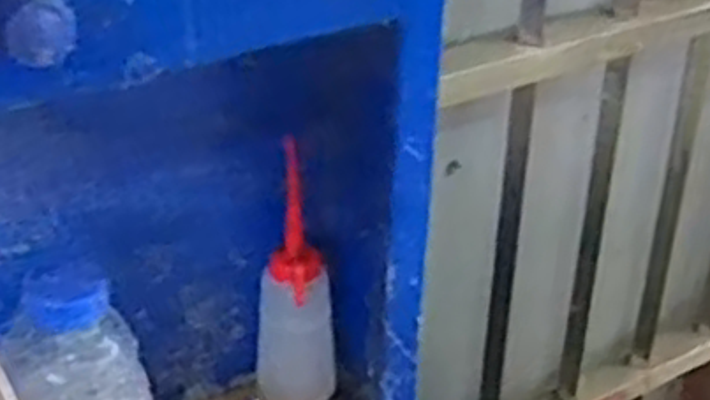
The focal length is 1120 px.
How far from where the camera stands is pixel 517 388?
1034 mm

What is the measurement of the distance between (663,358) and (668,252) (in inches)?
5.44

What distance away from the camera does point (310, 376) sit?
2.444ft

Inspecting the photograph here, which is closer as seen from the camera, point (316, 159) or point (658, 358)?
point (316, 159)

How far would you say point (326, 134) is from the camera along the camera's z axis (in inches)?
27.63

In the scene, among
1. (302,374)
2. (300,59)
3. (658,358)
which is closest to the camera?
(300,59)

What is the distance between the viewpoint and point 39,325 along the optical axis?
1.870ft

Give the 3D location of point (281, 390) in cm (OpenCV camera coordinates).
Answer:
(-4.9, 12.5, 73.7)

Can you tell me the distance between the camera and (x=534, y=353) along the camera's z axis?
3.385ft

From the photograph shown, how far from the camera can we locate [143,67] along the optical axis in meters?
0.496

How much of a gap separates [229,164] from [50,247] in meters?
0.118

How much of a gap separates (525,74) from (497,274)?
0.186 m

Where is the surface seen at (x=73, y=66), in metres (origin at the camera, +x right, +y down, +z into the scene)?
(-0.121, -0.057, 0.478)

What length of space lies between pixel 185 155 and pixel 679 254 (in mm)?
636

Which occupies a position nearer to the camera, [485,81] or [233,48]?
[233,48]

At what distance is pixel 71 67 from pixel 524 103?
1.475 ft

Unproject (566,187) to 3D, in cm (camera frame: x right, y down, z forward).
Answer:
(18.4, -1.1, 97.5)

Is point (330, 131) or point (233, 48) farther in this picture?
point (330, 131)

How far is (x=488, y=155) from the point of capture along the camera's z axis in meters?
0.880

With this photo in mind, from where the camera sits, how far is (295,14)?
53.5 centimetres

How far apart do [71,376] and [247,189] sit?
0.573ft

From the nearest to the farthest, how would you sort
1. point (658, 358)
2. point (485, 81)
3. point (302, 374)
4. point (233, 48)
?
point (233, 48), point (302, 374), point (485, 81), point (658, 358)

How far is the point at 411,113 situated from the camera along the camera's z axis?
60.9cm
